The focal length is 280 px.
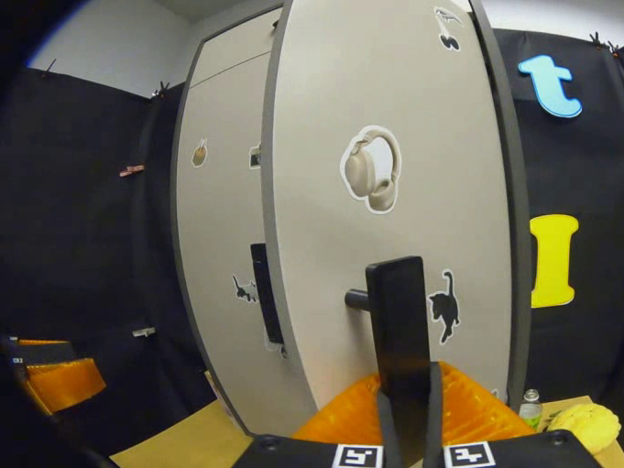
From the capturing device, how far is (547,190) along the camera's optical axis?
50.0cm

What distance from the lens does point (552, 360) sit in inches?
19.09

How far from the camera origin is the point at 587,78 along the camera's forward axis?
0.358 meters

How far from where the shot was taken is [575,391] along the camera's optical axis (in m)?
0.416

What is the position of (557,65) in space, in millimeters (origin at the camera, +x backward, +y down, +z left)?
(-415, -649, -658)

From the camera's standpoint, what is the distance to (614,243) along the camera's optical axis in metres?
0.385

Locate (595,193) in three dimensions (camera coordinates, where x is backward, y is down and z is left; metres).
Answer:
(-0.418, -0.143, -0.702)

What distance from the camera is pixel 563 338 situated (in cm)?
46.9

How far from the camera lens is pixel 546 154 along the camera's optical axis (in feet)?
1.613

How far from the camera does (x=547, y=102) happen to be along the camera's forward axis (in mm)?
467

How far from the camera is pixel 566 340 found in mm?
464
